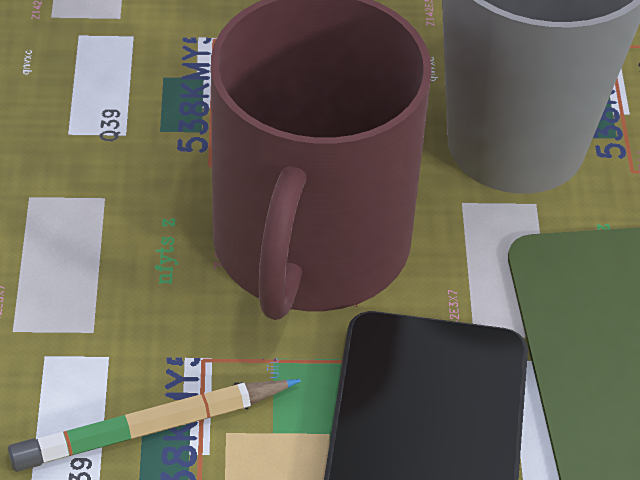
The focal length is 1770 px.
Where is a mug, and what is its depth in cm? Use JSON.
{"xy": [313, 179], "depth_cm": 65.9}
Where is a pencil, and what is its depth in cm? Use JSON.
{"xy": [141, 423], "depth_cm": 66.9}
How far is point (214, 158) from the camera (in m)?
0.69
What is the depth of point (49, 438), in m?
0.66
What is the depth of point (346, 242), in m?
0.69
